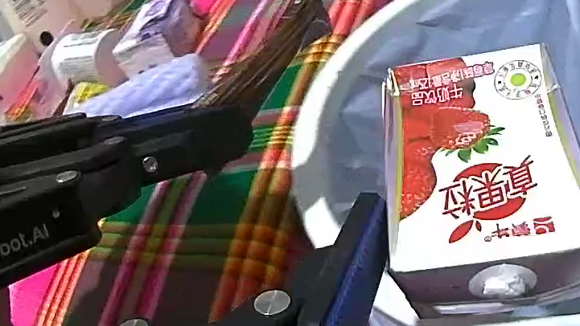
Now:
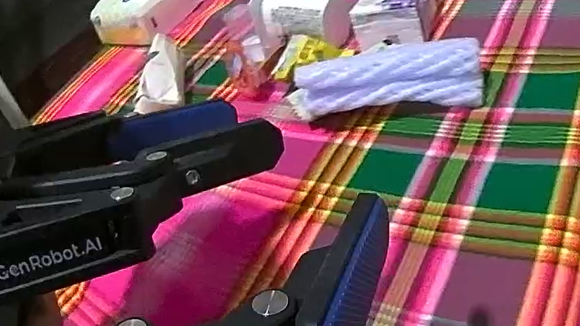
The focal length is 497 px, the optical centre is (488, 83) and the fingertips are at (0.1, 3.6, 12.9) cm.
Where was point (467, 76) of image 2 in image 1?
[189, 93]
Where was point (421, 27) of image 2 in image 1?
[172, 51]
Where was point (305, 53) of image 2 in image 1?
[82, 99]
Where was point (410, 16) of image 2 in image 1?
[159, 43]
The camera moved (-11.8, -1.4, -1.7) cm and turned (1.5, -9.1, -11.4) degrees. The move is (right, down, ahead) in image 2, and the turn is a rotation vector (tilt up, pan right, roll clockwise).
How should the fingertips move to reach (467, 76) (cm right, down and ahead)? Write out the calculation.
Same point in image 1: (189, 93)
Lens distortion: too large to triangulate
Estimated depth: about 29.3 cm
Right of the camera = (x - centre x) * depth / focal length = (467 - 488) * 29.3 / 497 = -1.2 cm
Down from the camera = (y - centre y) * depth / focal length = (76 - 83) * 29.3 / 497 = -0.4 cm
Offset = (right, down, depth) - fingertips = (-1.2, -0.4, 29.3) - (0.1, 3.6, 12.9) = (-1.3, -4.0, 16.4) cm
If I closed now, would that point be between the fingertips? no
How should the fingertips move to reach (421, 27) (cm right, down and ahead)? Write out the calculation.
Same point in image 1: (172, 51)
Lens distortion: too large to triangulate
Estimated depth: about 35.3 cm
Right of the camera = (x - centre x) * depth / focal length = (421 - 488) * 35.3 / 497 = -4.8 cm
Down from the camera = (y - centre y) * depth / focal length = (27 - 83) * 35.3 / 497 = -4.0 cm
Offset = (right, down, depth) - fingertips = (-4.8, -4.0, 35.3) - (0.1, 3.6, 12.9) = (-4.9, -7.6, 22.4) cm
If I closed now, would that point be between the fingertips? no
